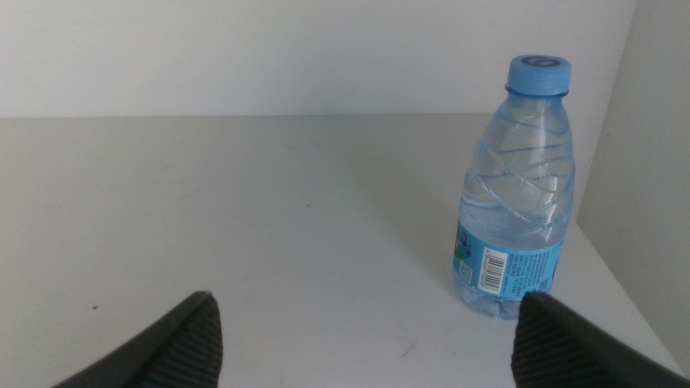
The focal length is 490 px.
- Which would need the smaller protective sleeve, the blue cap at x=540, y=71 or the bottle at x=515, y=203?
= the blue cap
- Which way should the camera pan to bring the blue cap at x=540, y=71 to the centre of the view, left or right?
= right
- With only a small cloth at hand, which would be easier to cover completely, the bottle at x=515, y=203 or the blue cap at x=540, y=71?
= the blue cap
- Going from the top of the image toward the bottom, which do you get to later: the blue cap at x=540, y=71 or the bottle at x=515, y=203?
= the bottle
